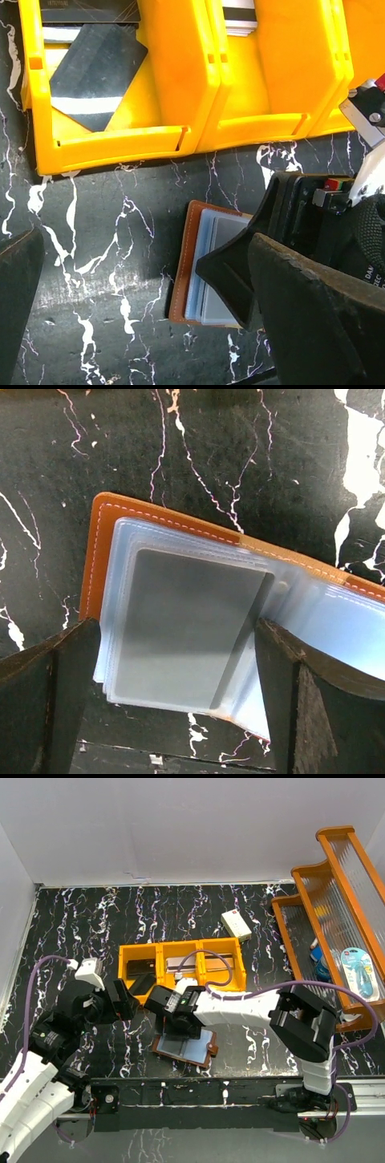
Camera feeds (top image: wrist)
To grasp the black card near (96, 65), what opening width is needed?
About 54 mm.

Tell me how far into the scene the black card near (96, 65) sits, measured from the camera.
About 272 mm.

